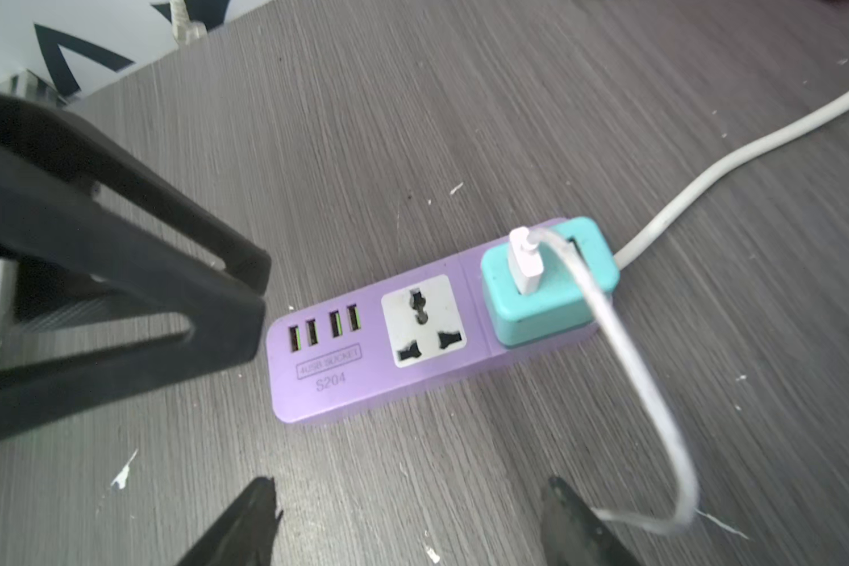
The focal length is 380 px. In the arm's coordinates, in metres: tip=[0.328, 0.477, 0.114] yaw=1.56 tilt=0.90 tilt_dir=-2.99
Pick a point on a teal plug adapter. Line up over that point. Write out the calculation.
Teal plug adapter: at (535, 315)
Spot straight below the gripper: (462, 479)
Offset right in the image ≈ 0.033 m
Offset up in the image ≈ 0.047 m
Image right, in the arm's axes = (cos(yaw), sin(yaw)) = (cos(1.56), sin(1.56)) = (0.011, 1.000)
Image up, in the arm's axes = (-sin(yaw), cos(yaw)) = (-1.000, 0.011)
Move = offset right × image right + offset up × image up = 0.033 × (0.011, 1.000) + 0.047 × (-1.000, 0.011) = (-0.047, 0.034) m
New position = tip + move = (0.328, 0.477) + (-0.047, 0.034) = (0.281, 0.511) m
Distance to move = √((-0.047)² + 0.034²) = 0.058 m
Lined up before the move (within 0.02 m)? 0.058 ≥ 0.02, so no
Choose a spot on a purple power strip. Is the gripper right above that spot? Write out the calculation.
Purple power strip: at (338, 377)
Spot straight below the gripper: (462, 479)
Offset right in the image ≈ -0.051 m
Offset up in the image ≈ 0.039 m
Image right, in the arm's axes = (cos(yaw), sin(yaw)) = (cos(1.56), sin(1.56)) = (0.011, 1.000)
Image up, in the arm's axes = (-sin(yaw), cos(yaw)) = (-1.000, 0.011)
Move = offset right × image right + offset up × image up = -0.051 × (0.011, 1.000) + 0.039 × (-1.000, 0.011) = (-0.040, -0.051) m
New position = tip + move = (0.328, 0.477) + (-0.040, -0.051) = (0.288, 0.426) m
Distance to move = √((-0.040)² + (-0.051)²) = 0.065 m
Lined up (within 0.02 m)? 0.065 ≥ 0.02, so no
